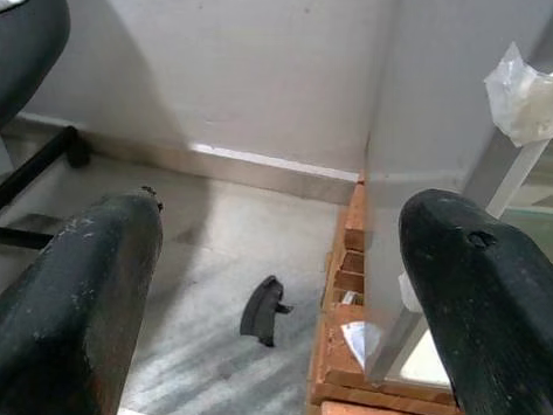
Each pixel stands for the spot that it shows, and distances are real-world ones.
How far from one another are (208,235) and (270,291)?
17.0 centimetres

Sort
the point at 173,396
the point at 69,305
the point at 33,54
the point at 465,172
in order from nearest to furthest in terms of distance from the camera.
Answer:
the point at 69,305 < the point at 465,172 < the point at 33,54 < the point at 173,396

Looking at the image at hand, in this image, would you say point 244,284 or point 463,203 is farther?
point 244,284

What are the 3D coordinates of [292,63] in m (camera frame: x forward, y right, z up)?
(0.770, 0.026, 0.237)

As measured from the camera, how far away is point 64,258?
66 mm

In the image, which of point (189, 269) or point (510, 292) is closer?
point (510, 292)

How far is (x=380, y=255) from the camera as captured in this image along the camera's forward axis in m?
0.56

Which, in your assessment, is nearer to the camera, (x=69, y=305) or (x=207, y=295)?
(x=69, y=305)

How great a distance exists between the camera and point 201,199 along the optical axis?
0.98 metres

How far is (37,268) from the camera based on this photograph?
0.212 feet

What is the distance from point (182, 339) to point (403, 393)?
38.1 cm

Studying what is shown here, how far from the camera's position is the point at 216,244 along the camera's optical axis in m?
0.93

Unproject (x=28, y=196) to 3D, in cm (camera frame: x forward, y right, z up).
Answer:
(97.1, -52.6, 2.2)

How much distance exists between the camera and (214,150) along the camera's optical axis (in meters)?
0.95

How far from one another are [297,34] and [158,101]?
312 mm

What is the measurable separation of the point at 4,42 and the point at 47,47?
53 millimetres

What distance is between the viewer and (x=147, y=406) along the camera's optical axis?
758mm

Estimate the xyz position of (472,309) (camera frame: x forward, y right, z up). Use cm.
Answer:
(7.4, 3.0, -1.6)

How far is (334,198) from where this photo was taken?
97.1cm

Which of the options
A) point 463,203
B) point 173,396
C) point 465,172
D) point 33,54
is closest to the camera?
point 463,203

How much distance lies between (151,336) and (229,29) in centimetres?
53.7

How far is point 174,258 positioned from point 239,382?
10.31 inches

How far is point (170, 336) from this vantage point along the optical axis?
32.49 inches
